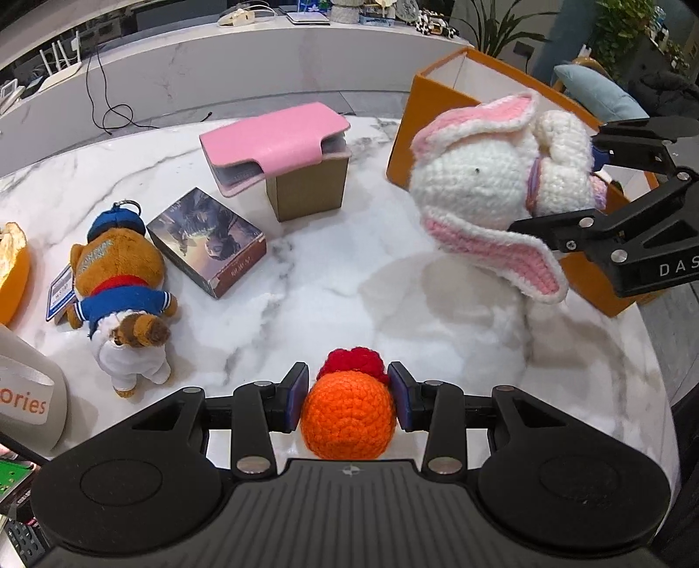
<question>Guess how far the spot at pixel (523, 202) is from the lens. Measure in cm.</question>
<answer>The spot at pixel (523, 202) sits 12.9 centimetres from the camera.</answer>
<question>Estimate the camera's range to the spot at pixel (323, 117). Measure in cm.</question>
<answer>The camera is separated from the spot at pixel (323, 117) by 21.4 centimetres.</answer>
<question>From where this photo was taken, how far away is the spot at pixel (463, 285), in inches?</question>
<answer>From the viewpoint of this photo, the spot at pixel (463, 285) is 10.1 inches away.</answer>
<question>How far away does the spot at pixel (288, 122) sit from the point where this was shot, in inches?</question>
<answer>The spot at pixel (288, 122) is at a depth of 8.3 inches.</answer>
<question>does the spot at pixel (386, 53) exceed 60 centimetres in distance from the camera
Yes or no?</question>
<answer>yes</answer>
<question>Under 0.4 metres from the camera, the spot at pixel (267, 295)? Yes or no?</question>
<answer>yes</answer>
